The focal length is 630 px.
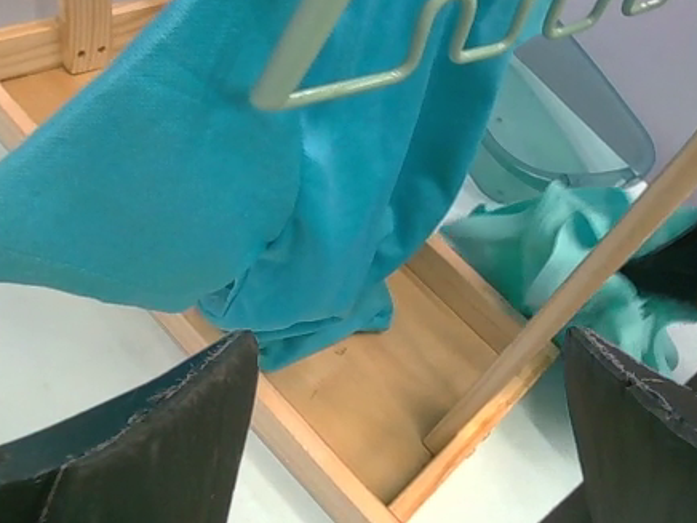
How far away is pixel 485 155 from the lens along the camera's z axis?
0.670 meters

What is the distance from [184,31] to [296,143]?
79mm

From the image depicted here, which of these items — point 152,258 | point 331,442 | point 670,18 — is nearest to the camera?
point 152,258

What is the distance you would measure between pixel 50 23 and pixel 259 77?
52.7cm

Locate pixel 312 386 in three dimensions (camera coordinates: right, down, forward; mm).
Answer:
(-29, 103, 523)

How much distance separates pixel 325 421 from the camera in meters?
0.507

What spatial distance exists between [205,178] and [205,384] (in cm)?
12.8

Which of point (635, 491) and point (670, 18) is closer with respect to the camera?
point (635, 491)

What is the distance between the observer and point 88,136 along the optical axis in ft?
0.615

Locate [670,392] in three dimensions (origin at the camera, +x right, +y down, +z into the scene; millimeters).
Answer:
(52, 21, 96)

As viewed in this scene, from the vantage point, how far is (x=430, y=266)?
59.8cm

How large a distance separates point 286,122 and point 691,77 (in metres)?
0.762

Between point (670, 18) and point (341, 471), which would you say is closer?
point (341, 471)

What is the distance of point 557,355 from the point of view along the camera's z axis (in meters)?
0.560

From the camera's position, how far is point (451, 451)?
1.529ft

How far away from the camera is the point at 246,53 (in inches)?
7.82

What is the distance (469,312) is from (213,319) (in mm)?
250

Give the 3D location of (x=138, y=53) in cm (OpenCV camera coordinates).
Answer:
(-5.7, -5.7, 17.7)

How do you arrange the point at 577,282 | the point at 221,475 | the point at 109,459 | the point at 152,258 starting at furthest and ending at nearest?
the point at 577,282
the point at 152,258
the point at 221,475
the point at 109,459

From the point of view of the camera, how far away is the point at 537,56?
88.1 cm

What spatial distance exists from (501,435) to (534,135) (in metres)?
0.429

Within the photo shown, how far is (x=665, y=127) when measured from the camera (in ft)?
2.771

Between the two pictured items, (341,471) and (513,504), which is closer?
(341,471)
